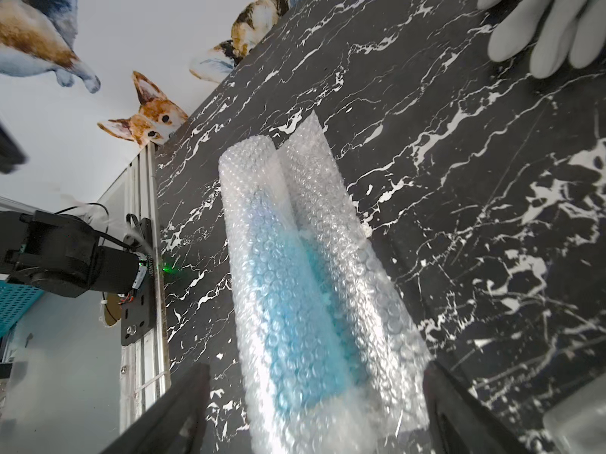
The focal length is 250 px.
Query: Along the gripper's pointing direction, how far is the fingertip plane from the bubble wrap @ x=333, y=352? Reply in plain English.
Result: Only counting the approach direction, the bubble wrap @ x=333, y=352 is forward of the fingertip plane by 7.6 cm.
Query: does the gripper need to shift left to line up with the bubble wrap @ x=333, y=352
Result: No
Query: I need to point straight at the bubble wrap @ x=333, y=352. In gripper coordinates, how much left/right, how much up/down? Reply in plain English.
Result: To line the gripper up with the bubble wrap @ x=333, y=352 in its own frame, it should move 1.2 cm to the right and 8.0 cm down.
